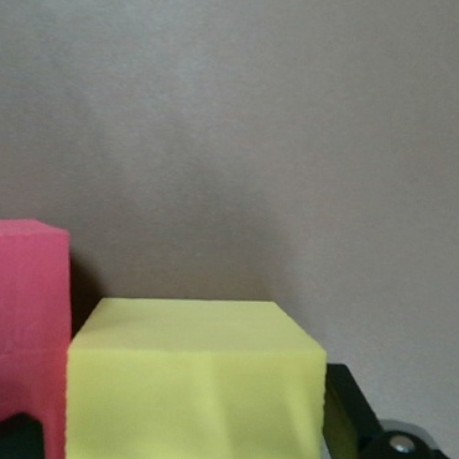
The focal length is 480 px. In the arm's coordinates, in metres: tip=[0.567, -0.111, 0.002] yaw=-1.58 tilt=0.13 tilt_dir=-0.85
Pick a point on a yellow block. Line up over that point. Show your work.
Yellow block: pixel (196, 400)
Going straight down, the gripper lands at: (180, 394)
Gap right in the picture ≈ 0.003 m
Gap up in the picture ≈ 0.017 m
Picture right, in the arm's axes = (cos(yaw), sin(yaw)) = (cos(-1.58), sin(-1.58)) = (-0.009, -1.000)
Picture up, in the arm's axes = (-sin(yaw), cos(yaw)) = (1.000, -0.009)
Move = gap right × picture right + gap up × picture up = 0.003 × (-0.009, -1.000) + 0.017 × (1.000, -0.009) = (0.017, -0.003) m
Goal = tip + move = (0.567, -0.111) + (0.017, -0.003) = (0.584, -0.114) m
Distance to move = √(0.017² + (-0.003)²) = 0.017 m
Lined up to begin with (within 0.02 m)? 0.017 < 0.02, so yes
